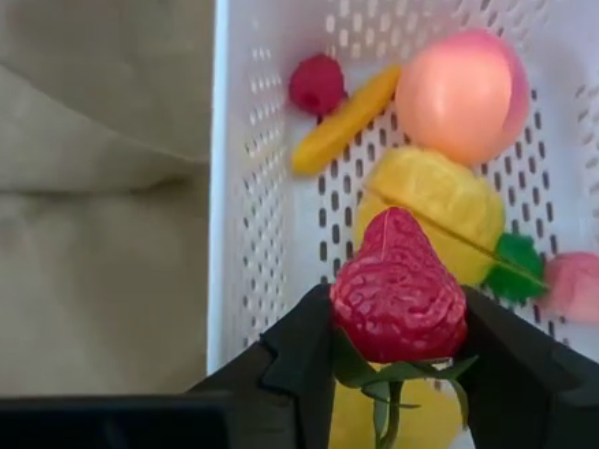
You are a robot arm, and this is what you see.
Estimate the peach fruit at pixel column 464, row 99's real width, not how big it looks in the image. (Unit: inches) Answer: Somewhere near 1.9 in.
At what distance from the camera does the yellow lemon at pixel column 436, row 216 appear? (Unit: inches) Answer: That's 5.8 in.
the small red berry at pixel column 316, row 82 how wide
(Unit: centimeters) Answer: 2.5 cm wide.
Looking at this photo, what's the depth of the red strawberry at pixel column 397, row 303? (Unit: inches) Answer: Close to 3.4 in.
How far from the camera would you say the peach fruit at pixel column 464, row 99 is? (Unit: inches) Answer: I'd say 6.3 in.
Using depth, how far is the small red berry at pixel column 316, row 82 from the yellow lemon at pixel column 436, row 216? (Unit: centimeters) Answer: Straight line: 8.4 cm.
